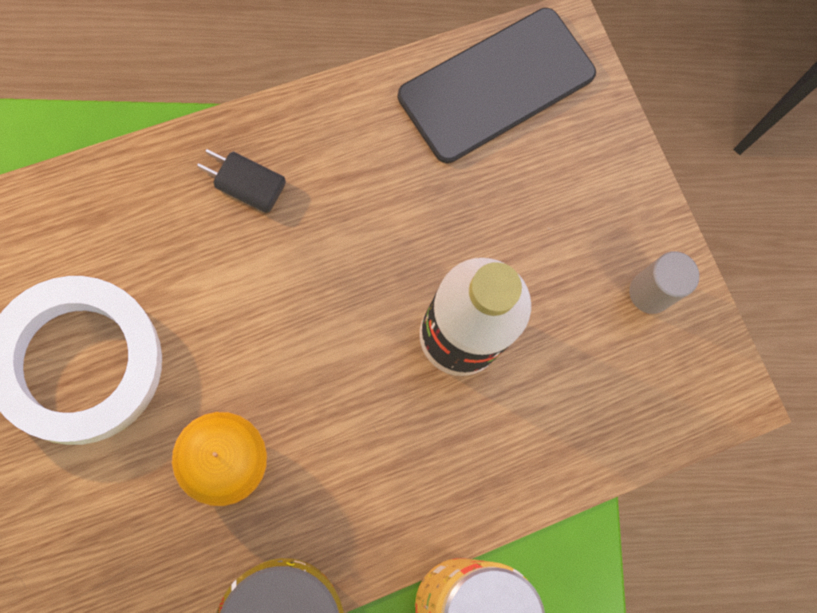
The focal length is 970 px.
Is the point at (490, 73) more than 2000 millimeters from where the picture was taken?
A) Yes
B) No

B) No

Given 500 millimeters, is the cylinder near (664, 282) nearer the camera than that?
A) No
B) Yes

A) No

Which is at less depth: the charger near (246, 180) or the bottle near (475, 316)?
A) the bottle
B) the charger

A) the bottle

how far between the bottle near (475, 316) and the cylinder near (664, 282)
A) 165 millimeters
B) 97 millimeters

A) 165 millimeters

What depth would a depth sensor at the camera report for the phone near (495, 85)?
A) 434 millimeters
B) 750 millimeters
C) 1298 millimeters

B) 750 millimeters

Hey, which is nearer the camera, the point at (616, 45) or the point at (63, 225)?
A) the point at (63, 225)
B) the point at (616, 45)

A) the point at (63, 225)

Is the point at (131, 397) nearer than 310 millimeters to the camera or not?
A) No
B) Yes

A) No

